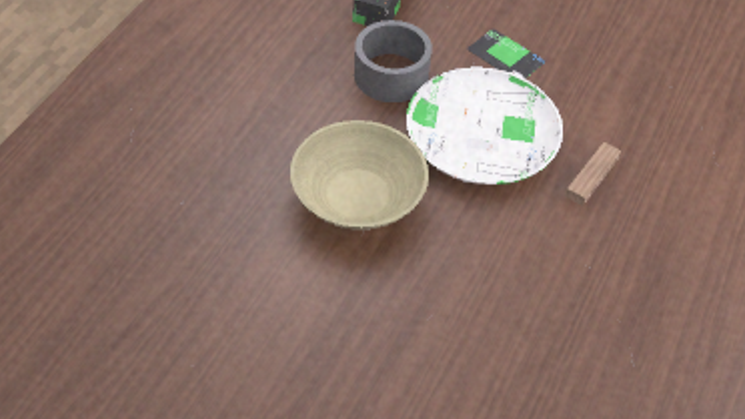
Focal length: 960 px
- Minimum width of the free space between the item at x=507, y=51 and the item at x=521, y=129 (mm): 21 millimeters
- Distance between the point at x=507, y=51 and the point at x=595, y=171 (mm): 222 millimeters
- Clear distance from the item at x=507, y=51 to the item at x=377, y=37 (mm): 64 millimeters
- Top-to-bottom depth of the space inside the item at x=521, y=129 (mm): 17 millimeters
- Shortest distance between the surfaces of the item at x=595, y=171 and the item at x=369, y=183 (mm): 160 millimeters
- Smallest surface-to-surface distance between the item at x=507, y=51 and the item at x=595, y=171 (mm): 136 millimeters
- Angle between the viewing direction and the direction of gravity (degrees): 38°
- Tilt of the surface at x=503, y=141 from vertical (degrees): 90°
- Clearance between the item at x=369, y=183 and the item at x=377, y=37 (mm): 73 millimeters
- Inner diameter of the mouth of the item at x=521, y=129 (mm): 176 millimeters
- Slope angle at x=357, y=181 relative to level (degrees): 0°
